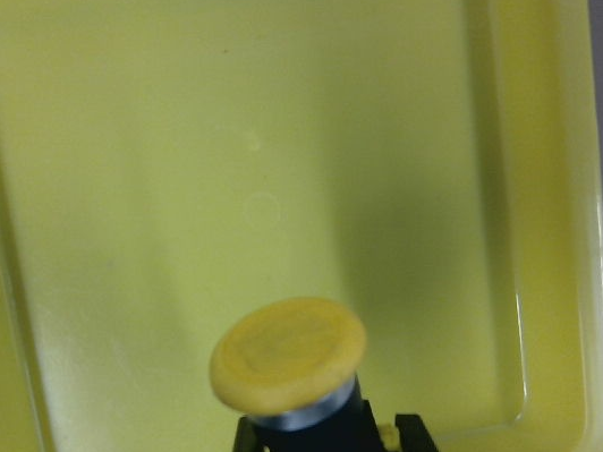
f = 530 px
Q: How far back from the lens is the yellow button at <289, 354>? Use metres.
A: approximately 0.145 m
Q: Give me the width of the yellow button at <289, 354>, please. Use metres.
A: approximately 0.045 m
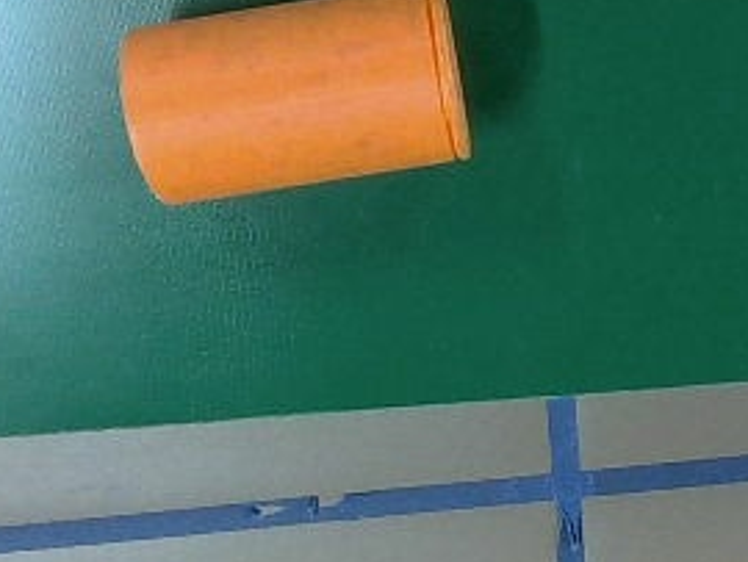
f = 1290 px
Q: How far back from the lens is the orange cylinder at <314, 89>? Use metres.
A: approximately 0.316 m
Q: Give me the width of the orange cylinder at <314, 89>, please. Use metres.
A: approximately 0.045 m
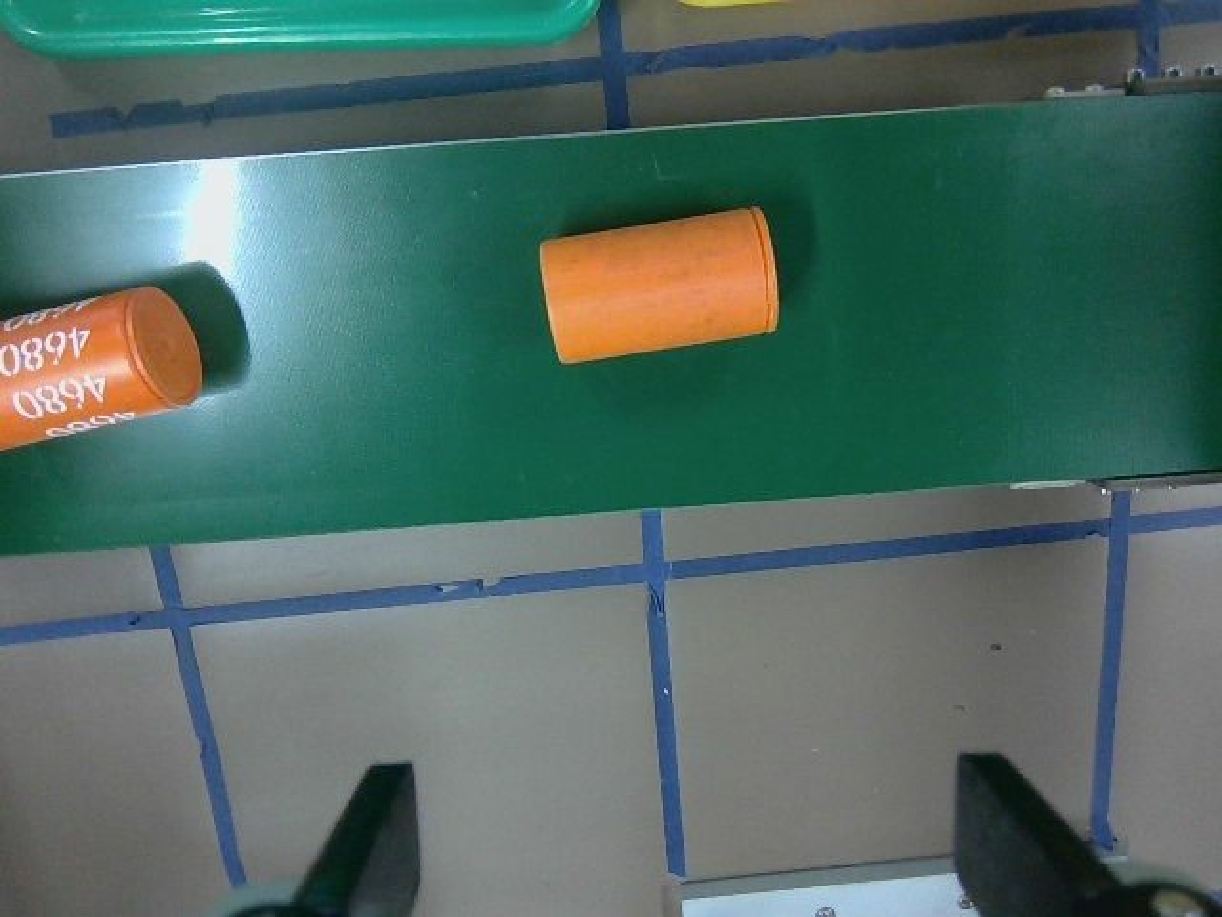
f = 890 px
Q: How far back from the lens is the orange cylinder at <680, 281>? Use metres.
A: approximately 0.316 m
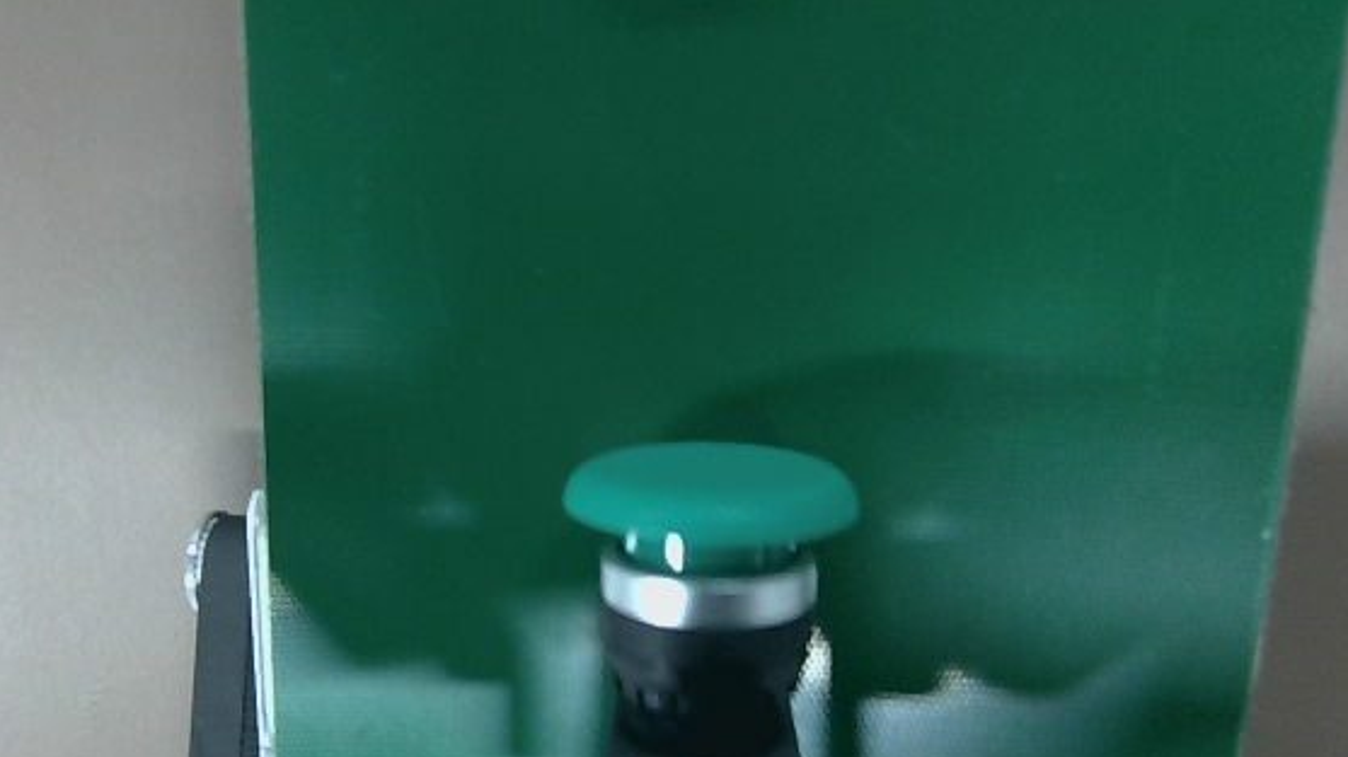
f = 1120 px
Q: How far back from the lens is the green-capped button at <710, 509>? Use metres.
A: approximately 0.152 m
